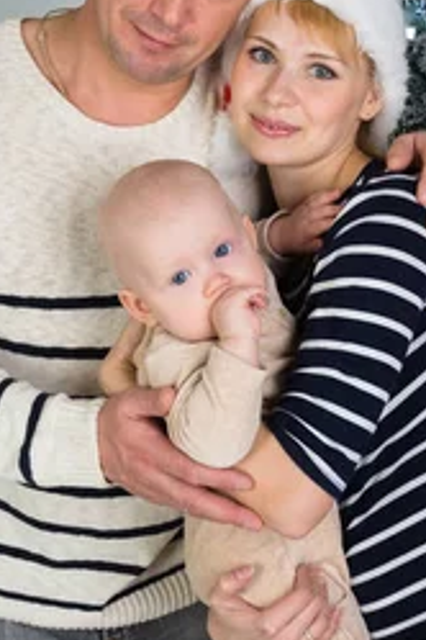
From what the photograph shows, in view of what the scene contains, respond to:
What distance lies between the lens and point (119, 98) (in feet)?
5.21

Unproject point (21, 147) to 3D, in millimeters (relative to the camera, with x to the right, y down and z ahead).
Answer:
(-213, -192, 1570)

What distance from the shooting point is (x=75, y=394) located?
1.61 meters

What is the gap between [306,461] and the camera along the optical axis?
1314mm

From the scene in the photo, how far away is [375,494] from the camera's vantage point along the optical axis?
4.71 feet

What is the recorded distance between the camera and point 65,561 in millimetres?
1612

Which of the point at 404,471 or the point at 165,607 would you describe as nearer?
the point at 404,471

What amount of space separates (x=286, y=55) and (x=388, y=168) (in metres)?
0.16

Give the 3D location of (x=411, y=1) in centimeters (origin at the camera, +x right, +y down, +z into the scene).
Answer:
(25, -40, 175)

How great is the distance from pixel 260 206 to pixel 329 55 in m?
0.26

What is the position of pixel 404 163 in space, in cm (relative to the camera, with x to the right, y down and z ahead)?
(21, -17, 149)

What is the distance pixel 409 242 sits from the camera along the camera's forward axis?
54.3 inches

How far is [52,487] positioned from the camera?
1494 mm

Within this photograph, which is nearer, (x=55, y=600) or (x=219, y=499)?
(x=219, y=499)

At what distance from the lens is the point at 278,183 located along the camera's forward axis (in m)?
1.55

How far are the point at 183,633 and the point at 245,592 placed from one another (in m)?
0.30

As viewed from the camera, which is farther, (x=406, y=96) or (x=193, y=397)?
(x=406, y=96)

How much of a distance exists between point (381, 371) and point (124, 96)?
0.48m

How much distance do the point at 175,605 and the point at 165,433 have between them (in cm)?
35

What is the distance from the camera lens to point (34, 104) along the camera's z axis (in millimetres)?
1579

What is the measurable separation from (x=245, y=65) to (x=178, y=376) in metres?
0.35
